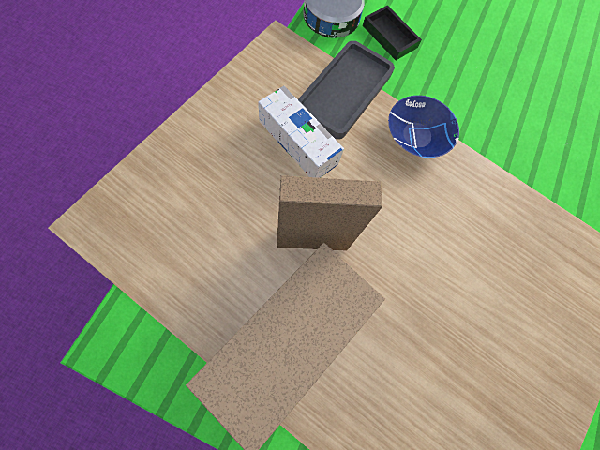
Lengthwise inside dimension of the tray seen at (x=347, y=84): 0.131m
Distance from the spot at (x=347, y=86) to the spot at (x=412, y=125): 0.102m
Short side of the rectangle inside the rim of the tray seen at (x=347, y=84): 0.065m
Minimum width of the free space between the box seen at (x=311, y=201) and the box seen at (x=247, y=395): 0.006m
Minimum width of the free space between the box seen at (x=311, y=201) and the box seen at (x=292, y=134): 0.063m
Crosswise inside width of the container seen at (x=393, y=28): 0.036m
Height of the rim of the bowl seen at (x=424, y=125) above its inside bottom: 0.021m
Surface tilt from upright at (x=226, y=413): 90°
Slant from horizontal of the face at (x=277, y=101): 0°
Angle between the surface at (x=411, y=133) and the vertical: 90°
